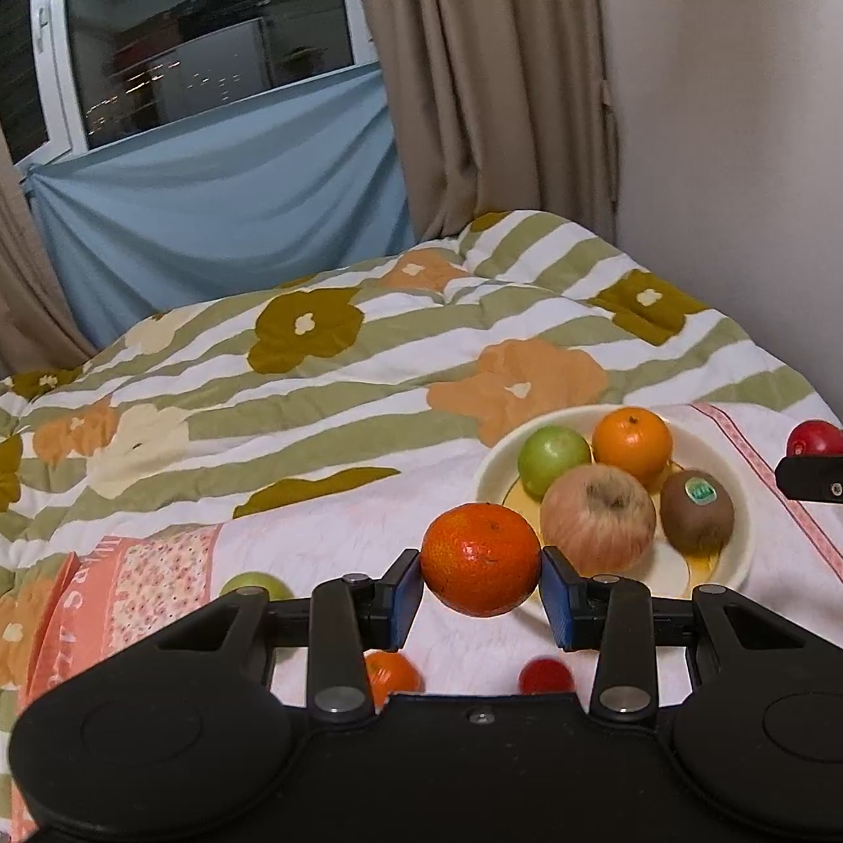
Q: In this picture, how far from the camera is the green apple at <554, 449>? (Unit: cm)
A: 34.0 cm
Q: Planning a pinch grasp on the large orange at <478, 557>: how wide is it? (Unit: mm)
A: 35 mm
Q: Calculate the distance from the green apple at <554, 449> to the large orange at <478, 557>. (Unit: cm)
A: 21.3 cm
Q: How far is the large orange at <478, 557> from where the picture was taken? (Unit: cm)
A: 13.6 cm
